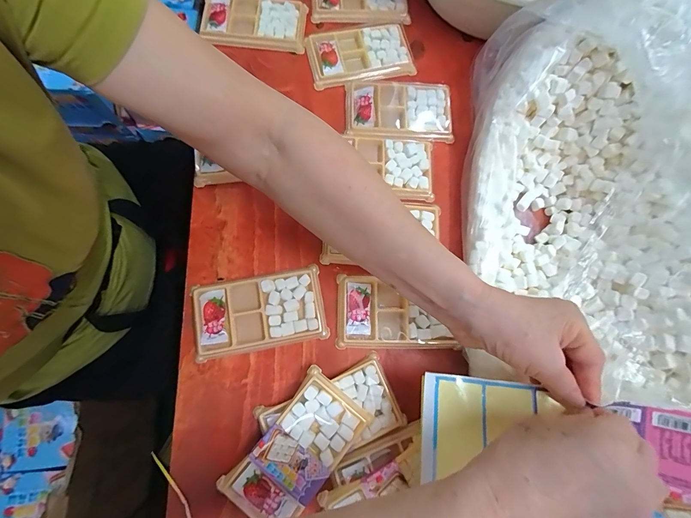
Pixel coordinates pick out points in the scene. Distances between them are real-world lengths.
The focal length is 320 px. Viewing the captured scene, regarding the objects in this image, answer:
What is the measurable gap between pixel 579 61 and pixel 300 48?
12.91 inches

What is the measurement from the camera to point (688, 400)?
251mm

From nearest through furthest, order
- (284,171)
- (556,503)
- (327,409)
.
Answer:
(556,503) < (284,171) < (327,409)

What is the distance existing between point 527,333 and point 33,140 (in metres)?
0.347

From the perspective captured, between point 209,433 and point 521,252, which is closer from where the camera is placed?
point 209,433

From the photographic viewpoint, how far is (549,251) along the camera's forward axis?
366mm

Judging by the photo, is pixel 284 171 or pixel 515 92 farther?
pixel 515 92

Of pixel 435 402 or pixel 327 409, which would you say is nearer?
pixel 435 402

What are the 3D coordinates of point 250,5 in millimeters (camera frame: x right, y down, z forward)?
(-129, -345, 440)

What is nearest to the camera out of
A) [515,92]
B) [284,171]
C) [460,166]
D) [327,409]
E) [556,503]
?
[556,503]

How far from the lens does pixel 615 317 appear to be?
12.11 inches

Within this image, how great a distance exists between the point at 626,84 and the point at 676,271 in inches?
7.79

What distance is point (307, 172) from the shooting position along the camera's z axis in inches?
10.40

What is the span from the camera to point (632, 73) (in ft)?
1.056

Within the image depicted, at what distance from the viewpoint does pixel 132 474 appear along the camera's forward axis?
2.198 ft

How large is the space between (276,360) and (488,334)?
21.3cm

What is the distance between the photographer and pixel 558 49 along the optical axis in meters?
0.338

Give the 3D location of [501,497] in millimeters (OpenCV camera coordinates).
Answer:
(92, 140, 190)

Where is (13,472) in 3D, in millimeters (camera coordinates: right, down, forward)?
(-657, 422, 639)

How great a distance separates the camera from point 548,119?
1.195 feet

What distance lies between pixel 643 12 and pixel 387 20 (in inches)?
11.08

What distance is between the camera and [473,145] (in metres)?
0.401

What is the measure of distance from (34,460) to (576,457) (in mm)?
926
